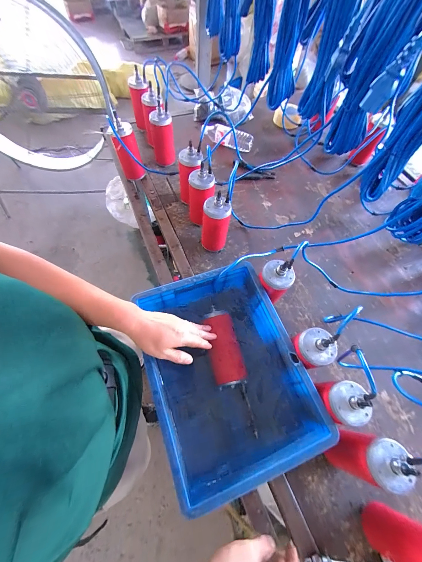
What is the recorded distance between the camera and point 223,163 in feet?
3.00

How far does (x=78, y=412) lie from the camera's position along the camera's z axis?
286 millimetres

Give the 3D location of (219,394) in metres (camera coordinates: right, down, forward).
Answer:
(0.018, 0.252, 0.509)

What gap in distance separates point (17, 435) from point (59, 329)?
12.4cm

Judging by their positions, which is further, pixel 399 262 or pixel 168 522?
pixel 168 522

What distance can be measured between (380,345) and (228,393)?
44.9 cm

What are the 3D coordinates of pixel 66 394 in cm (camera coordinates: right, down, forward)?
(-17.1, 13.4, 27.3)

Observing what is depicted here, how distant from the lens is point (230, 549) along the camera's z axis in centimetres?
33.4

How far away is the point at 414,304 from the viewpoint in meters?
0.70

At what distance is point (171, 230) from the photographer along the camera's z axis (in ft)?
2.58

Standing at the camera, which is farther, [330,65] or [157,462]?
[157,462]

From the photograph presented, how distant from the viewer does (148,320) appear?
413mm

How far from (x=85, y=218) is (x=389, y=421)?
73.19 inches

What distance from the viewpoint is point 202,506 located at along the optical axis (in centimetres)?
36.2

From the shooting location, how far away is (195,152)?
2.225 ft

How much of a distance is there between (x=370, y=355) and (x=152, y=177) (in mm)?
903

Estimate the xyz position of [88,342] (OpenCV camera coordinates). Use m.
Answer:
(-0.185, 0.093, 0.347)

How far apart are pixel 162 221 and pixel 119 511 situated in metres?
1.26

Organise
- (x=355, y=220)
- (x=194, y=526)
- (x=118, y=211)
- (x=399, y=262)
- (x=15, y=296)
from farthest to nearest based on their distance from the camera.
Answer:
(x=118, y=211) → (x=194, y=526) → (x=355, y=220) → (x=399, y=262) → (x=15, y=296)

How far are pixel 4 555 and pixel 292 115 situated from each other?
1384 millimetres

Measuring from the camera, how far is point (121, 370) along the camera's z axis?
434 mm

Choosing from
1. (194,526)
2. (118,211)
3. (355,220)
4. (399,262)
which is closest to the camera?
(399,262)

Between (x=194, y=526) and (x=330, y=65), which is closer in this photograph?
(x=330, y=65)
